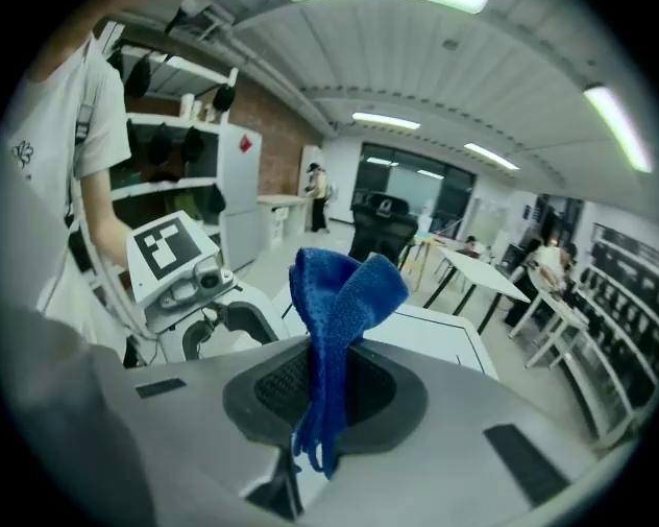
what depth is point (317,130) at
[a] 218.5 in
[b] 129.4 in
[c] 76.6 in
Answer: b
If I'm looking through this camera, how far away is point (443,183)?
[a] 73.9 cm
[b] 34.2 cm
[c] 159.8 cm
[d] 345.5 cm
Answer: d
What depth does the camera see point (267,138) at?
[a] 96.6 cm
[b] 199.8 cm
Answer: b
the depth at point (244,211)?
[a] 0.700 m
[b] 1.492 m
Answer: b
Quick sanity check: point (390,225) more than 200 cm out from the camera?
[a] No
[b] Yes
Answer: a
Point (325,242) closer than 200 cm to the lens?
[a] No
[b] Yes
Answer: a
